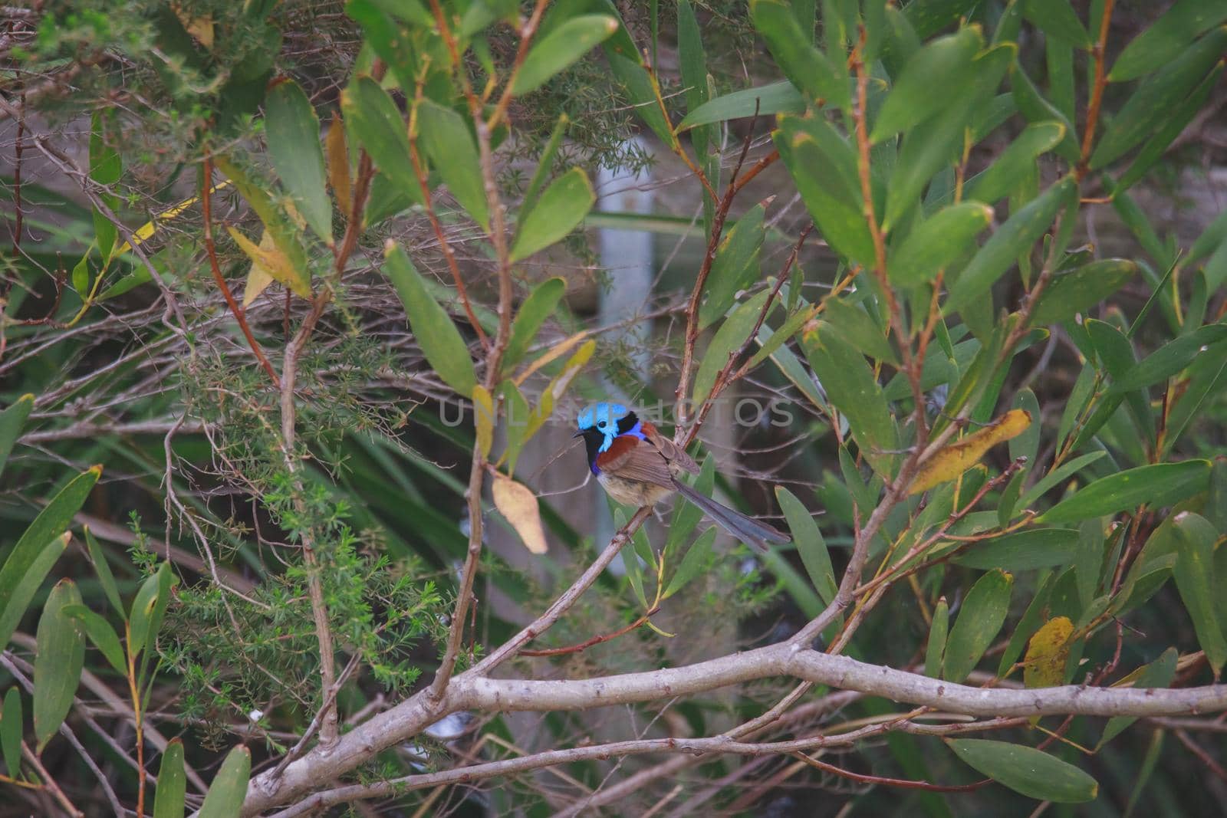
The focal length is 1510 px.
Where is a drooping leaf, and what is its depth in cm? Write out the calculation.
Pixel: (57, 661)
Edges: (41, 752), (67, 579)
Apparent size = sqrt((67 - 41)^2 + (752 - 579)^2) = 175 px
Actual size: about 9.2 cm
Depth = focal length * actual size / apparent size = 1510 * 9.2 / 175 = 79.4 cm
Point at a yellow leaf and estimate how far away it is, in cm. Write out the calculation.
Pixel: (968, 450)
Edges: (908, 490), (1030, 412)
Apparent size = sqrt((1030 - 908)^2 + (490 - 412)^2) = 145 px
Actual size: about 7.3 cm
Depth = focal length * actual size / apparent size = 1510 * 7.3 / 145 = 76.0 cm
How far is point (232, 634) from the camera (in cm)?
86.2
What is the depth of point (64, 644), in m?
0.796
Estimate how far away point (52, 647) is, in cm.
79.5
